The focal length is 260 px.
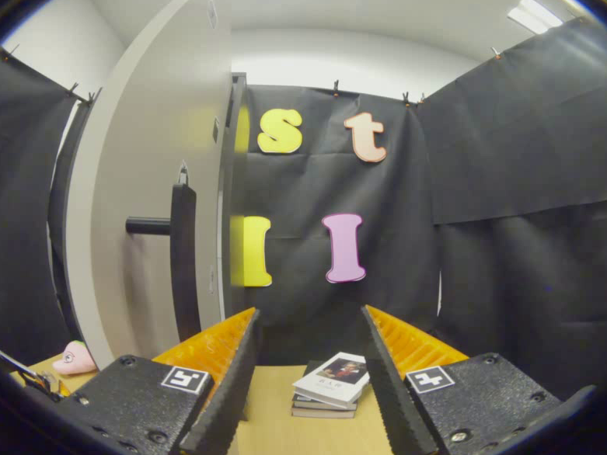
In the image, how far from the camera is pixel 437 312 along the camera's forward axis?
86.1 centimetres

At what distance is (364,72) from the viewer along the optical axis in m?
1.00

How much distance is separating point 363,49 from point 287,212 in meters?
1.16

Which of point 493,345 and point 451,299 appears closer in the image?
point 493,345

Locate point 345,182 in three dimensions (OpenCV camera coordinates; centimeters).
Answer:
(15.9, -19.1, 91.3)

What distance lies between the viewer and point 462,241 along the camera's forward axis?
0.77m

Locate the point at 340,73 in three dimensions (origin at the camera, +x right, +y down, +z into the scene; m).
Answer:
(0.178, -0.861, 0.991)

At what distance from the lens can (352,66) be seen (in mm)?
1005

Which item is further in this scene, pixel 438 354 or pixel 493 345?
pixel 493 345

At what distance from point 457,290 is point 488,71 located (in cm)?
97.3

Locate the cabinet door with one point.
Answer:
[151,224]

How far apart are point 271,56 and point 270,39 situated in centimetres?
18.3

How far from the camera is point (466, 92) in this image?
0.68m

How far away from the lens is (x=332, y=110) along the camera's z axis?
0.97 m

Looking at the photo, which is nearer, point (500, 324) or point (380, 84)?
point (500, 324)

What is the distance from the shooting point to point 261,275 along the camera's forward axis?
2.807 feet

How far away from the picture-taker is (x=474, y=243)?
0.72m

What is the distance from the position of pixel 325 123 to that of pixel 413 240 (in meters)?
0.65
